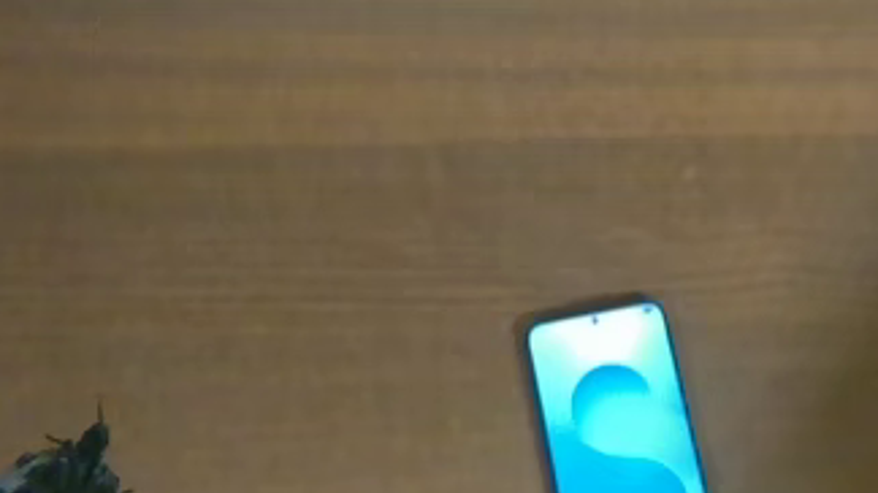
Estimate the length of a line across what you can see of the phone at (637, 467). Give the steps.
Real size ≈ 7.5 cm
Opposite edges: (555, 484), (698, 455)
Apparent size = sqrt((698 - 555)^2 + (484 - 455)^2) = 146 px
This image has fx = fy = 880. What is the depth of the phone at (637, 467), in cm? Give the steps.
Depth = focal length * real size / apparent size = 880 * 7.5 / 146 = 45.2 cm
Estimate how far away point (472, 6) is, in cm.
51.3
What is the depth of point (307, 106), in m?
0.487
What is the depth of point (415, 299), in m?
0.465
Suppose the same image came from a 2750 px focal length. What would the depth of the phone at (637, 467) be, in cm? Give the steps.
Depth = focal length * real size / apparent size = 2750 * 7.5 / 146 = 141.3 cm
